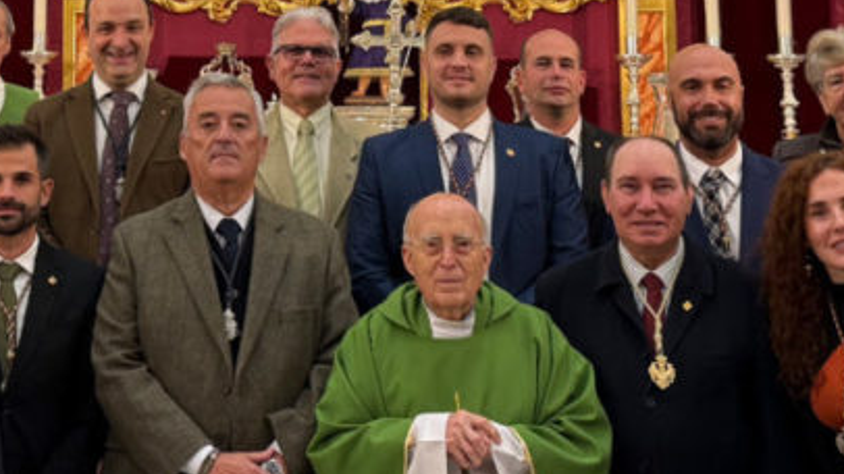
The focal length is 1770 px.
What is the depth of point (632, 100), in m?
5.10
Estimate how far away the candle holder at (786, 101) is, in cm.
525.0
